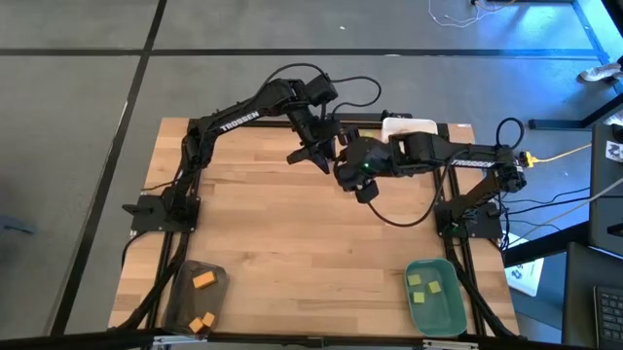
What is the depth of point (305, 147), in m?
0.729
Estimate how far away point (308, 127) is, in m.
0.748
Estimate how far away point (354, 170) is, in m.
0.678
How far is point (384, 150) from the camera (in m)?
0.588
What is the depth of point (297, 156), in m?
0.721
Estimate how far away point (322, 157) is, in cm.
77.5
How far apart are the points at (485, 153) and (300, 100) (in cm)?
40.6
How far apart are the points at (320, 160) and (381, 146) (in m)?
0.229
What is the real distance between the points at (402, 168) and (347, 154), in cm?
15.8
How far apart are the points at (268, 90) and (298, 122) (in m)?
0.109
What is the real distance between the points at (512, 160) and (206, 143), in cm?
65.1
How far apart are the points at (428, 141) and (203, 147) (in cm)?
48.7
